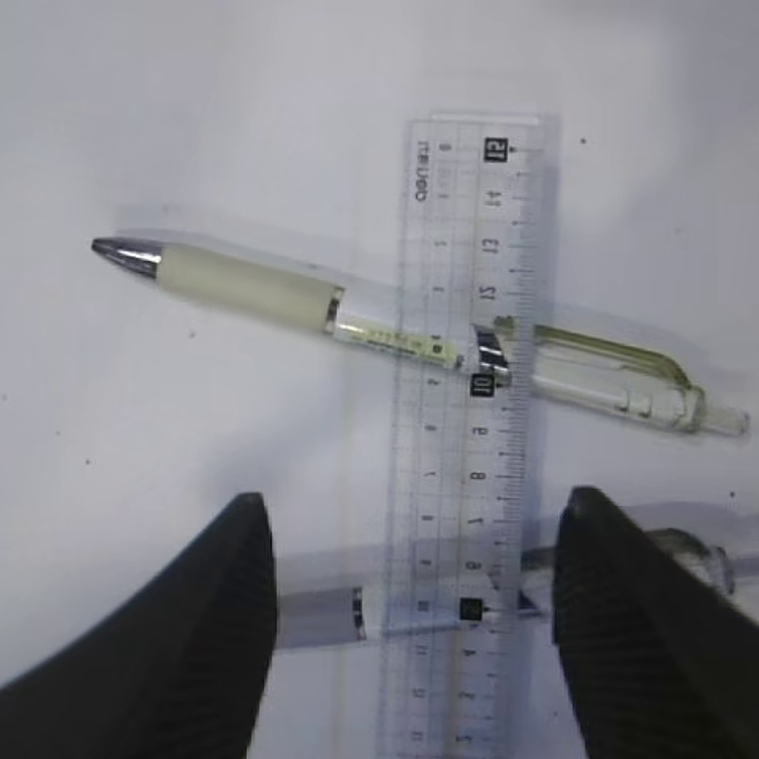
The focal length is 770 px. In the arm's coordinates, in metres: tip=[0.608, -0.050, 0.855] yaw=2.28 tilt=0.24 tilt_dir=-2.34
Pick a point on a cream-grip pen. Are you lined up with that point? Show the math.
Cream-grip pen: pixel (581, 370)
Where the gripper would land: (410, 420)
Offset right in the picture ≈ 0.038 m
Offset up in the picture ≈ 0.011 m
Picture right, in the arm's axes = (cos(yaw), sin(yaw)) = (cos(2.28), sin(2.28)) = (-0.651, 0.759)
Picture up, in the arm's axes = (-sin(yaw), cos(yaw)) = (-0.759, -0.651)
Move = offset right * picture right + offset up * picture up = 0.038 * (-0.651, 0.759) + 0.011 * (-0.759, -0.651) = (-0.033, 0.022) m
Target = tip + move = (0.608, -0.050) + (-0.033, 0.022) = (0.575, -0.028) m
Distance to move = sqrt((-0.033)^2 + 0.022^2) = 0.040 m
Lined up (within 0.02 m)? 0.040 >= 0.02, so no
